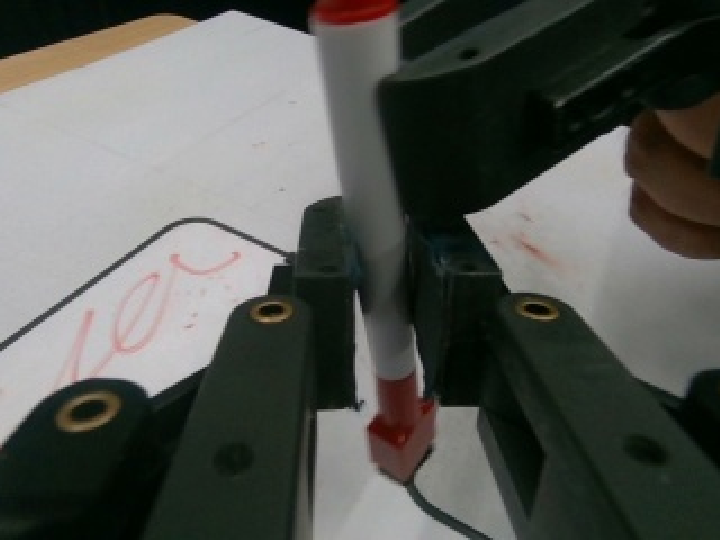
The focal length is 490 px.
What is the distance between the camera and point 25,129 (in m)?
0.31

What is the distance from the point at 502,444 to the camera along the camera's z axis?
7.4 cm

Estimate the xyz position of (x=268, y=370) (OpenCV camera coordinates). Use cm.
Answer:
(-1.2, 1.3, 6.2)

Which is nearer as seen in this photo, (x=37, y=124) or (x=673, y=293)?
(x=673, y=293)

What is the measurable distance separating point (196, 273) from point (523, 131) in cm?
19.4

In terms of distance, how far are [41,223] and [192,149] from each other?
0.11m

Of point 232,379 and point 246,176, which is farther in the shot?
point 246,176

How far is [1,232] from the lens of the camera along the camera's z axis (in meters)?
0.24

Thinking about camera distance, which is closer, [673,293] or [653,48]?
[653,48]

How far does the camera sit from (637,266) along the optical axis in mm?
291

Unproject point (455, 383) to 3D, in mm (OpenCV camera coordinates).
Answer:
(16, 19, 83)

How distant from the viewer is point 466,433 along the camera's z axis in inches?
7.65

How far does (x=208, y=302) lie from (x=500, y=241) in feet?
0.56

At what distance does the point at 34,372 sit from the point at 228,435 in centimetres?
17.4

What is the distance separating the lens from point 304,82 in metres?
0.42

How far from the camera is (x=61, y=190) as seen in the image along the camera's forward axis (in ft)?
0.90

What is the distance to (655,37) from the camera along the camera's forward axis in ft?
0.23

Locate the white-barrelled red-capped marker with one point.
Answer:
[374,212]
